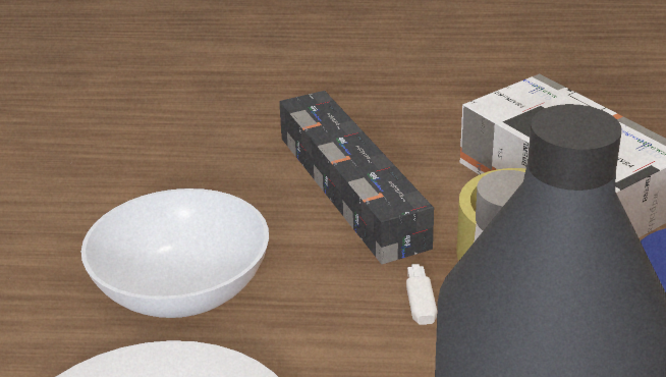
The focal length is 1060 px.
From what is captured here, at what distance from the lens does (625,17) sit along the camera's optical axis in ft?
3.79

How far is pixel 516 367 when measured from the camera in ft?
1.19

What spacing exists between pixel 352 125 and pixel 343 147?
0.116 feet

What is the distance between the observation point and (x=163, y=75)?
1065 millimetres

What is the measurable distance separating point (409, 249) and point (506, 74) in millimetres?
316

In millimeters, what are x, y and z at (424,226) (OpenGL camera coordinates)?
(69, -29, -795)

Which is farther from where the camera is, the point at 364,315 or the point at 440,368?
the point at 364,315

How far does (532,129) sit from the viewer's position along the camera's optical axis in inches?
13.78

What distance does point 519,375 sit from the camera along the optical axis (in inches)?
14.21

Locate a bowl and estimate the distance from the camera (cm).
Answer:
(175, 251), 80.9 cm

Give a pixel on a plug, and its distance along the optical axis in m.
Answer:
(421, 295), 0.747 m

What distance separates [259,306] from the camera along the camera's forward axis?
29.98 inches

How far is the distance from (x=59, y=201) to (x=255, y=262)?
231 millimetres

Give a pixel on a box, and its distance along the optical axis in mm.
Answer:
[357, 177], 825 mm

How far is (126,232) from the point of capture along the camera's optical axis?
798mm

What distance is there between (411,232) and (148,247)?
0.20m

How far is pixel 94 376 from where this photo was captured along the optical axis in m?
0.69

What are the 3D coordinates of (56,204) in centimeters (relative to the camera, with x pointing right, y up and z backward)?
(-22.8, -1.3, -87.8)
